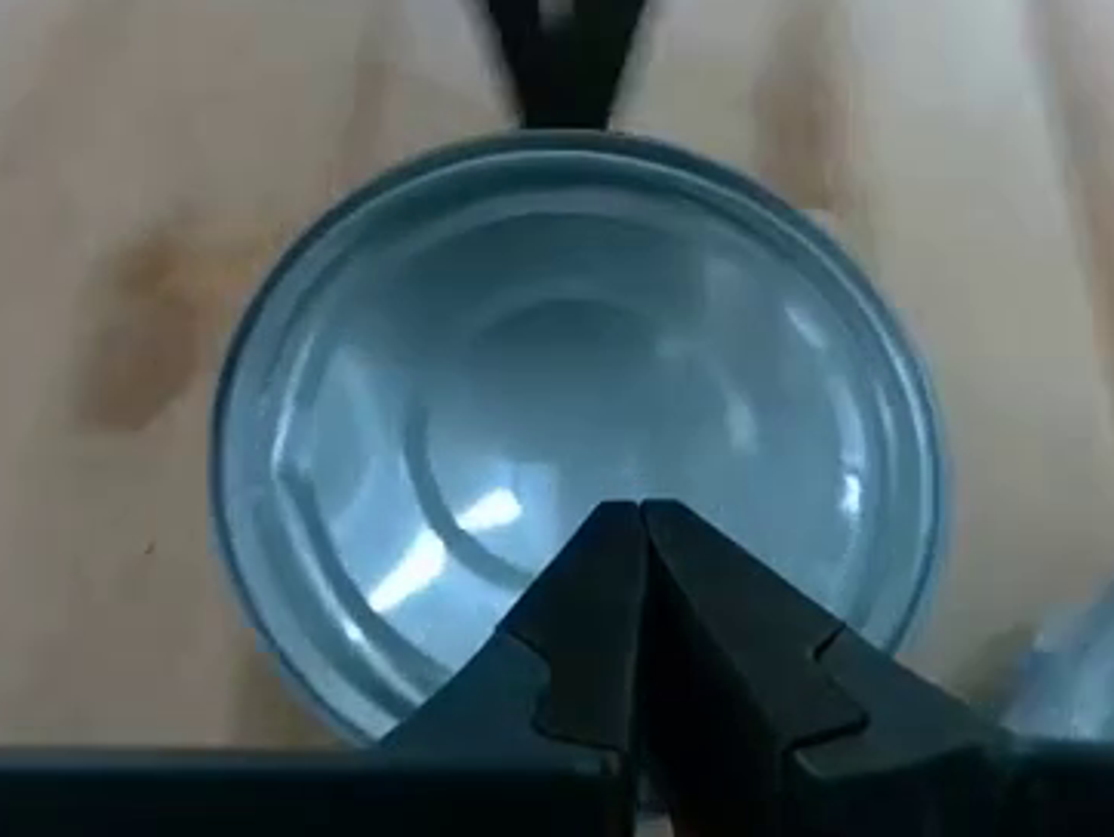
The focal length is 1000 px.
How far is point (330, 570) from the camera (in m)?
0.11
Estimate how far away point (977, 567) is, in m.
0.14
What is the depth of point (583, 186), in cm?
12.8
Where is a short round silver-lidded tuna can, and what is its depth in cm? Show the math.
Pixel: (561, 327)
Opposite edges: (213, 475), (914, 354)
Size in pixels = √((914 − 213)² + (475 − 354)²) = 711 px
Physical size ≈ 8.4 cm
Distance = focal length × physical size ÷ size in pixels = 1000 × 8.4 ÷ 711 = 11.8 cm
